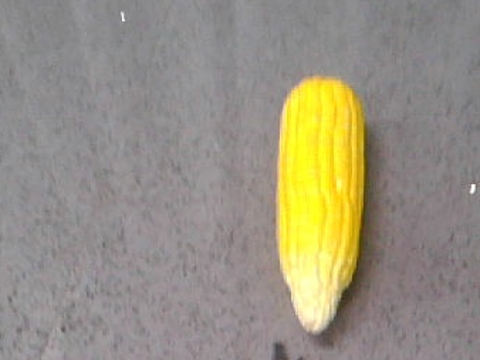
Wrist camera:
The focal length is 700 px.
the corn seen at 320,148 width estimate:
5 centimeters
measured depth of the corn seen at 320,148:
39 centimeters
